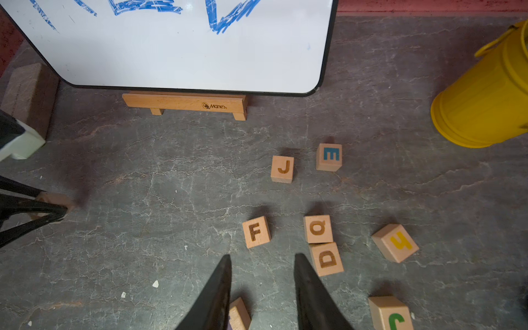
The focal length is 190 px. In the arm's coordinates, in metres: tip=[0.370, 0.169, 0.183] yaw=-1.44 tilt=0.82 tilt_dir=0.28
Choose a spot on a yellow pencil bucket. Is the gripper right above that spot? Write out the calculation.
Yellow pencil bucket: pixel (479, 111)
Where the gripper would land: (280, 245)
Gap right in the image ~ 0.235 m
Gap up in the image ~ 0.141 m
Image right, in the arm's axes = (cos(yaw), sin(yaw)) = (cos(-1.44), sin(-1.44)) = (0.130, -0.991)
Image up, in the arm's axes = (-sin(yaw), cos(yaw)) = (0.991, 0.130)
Move = gap right * image right + gap up * image up = 0.235 * (0.130, -0.991) + 0.141 * (0.991, 0.130) = (0.170, -0.215) m
Target = tip + move = (0.370, 0.169) + (0.170, -0.215) = (0.540, -0.046) m
Length of the move = sqrt(0.170**2 + (-0.215)**2) = 0.274 m
Lined up (within 0.02 m)? 0.274 >= 0.02, so no
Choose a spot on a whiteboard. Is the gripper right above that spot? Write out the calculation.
Whiteboard: pixel (250, 46)
Where the gripper would land: (280, 245)
Gap right in the image ~ -0.025 m
Gap up in the image ~ 0.210 m
Image right, in the arm's axes = (cos(yaw), sin(yaw)) = (cos(-1.44), sin(-1.44)) = (0.130, -0.991)
Image up, in the arm's axes = (-sin(yaw), cos(yaw)) = (0.991, 0.130)
Move = gap right * image right + gap up * image up = -0.025 * (0.130, -0.991) + 0.210 * (0.991, 0.130) = (0.205, 0.052) m
Target = tip + move = (0.370, 0.169) + (0.205, 0.052) = (0.575, 0.221) m
Length of the move = sqrt(0.205**2 + 0.052**2) = 0.211 m
Lined up (within 0.02 m)? 0.211 >= 0.02, so no
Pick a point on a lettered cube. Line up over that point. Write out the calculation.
Lettered cube: pixel (396, 245)
Where the gripper would land: (280, 245)
Gap right in the image ~ 0.134 m
Gap up in the image ~ 0.004 m
Image right, in the arm's axes = (cos(yaw), sin(yaw)) = (cos(-1.44), sin(-1.44)) = (0.130, -0.991)
Image up, in the arm's axes = (-sin(yaw), cos(yaw)) = (0.991, 0.130)
Move = gap right * image right + gap up * image up = 0.134 * (0.130, -0.991) + 0.004 * (0.991, 0.130) = (0.021, -0.132) m
Target = tip + move = (0.370, 0.169) + (0.021, -0.132) = (0.391, 0.037) m
Length of the move = sqrt(0.021**2 + (-0.132)**2) = 0.134 m
Lined up before the move (within 0.02 m)? 0.134 >= 0.02, so no
